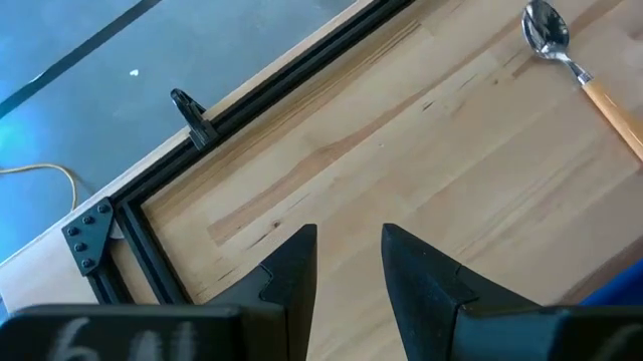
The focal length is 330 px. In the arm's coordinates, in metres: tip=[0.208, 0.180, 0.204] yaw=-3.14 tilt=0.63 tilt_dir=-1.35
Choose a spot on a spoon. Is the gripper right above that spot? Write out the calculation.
Spoon: at (546, 30)
Going straight down, the gripper lands at: (371, 260)
Offset right in the image ≈ 0.187 m
Offset up in the image ≈ 0.227 m
Image right, in the arm's axes = (cos(yaw), sin(yaw)) = (cos(-3.14), sin(-3.14)) = (-1.000, -0.002)
Image up, in the arm's axes = (-sin(yaw), cos(yaw)) = (0.002, -1.000)
Move = offset right * image right + offset up * image up = 0.187 * (-1.000, -0.002) + 0.227 * (0.002, -1.000) = (-0.187, -0.227) m
Goal = tip + move = (0.208, 0.180) + (-0.187, -0.227) = (0.021, -0.047) m
Length of the move = sqrt((-0.187)^2 + (-0.227)^2) = 0.294 m
Lined up (within 0.02 m)? 0.294 >= 0.02, so no
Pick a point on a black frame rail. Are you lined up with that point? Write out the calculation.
Black frame rail: at (87, 230)
Going straight down, the gripper lands at: (371, 260)
Offset right in the image ≈ -0.296 m
Offset up in the image ≈ 0.031 m
Image right, in the arm's axes = (cos(yaw), sin(yaw)) = (cos(-3.14), sin(-3.14)) = (-1.000, -0.002)
Image up, in the arm's axes = (-sin(yaw), cos(yaw)) = (0.002, -1.000)
Move = offset right * image right + offset up * image up = -0.296 * (-1.000, -0.002) + 0.031 * (0.002, -1.000) = (0.296, -0.030) m
Goal = tip + move = (0.208, 0.180) + (0.296, -0.030) = (0.504, 0.150) m
Length of the move = sqrt(0.296^2 + (-0.030)^2) = 0.298 m
Lined up (within 0.02 m)? 0.298 >= 0.02, so no
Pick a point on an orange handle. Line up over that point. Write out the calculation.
Orange handle: at (628, 126)
Going straight down, the gripper lands at: (371, 260)
Offset right in the image ≈ 0.248 m
Offset up in the image ≈ 0.122 m
Image right, in the arm's axes = (cos(yaw), sin(yaw)) = (cos(-3.14), sin(-3.14)) = (-1.000, -0.002)
Image up, in the arm's axes = (-sin(yaw), cos(yaw)) = (0.002, -1.000)
Move = offset right * image right + offset up * image up = 0.248 * (-1.000, -0.002) + 0.122 * (0.002, -1.000) = (-0.248, -0.122) m
Goal = tip + move = (0.208, 0.180) + (-0.248, -0.122) = (-0.040, 0.058) m
Length of the move = sqrt((-0.248)^2 + (-0.122)^2) = 0.276 m
Already lined up (within 0.02 m)? 0.276 >= 0.02, so no
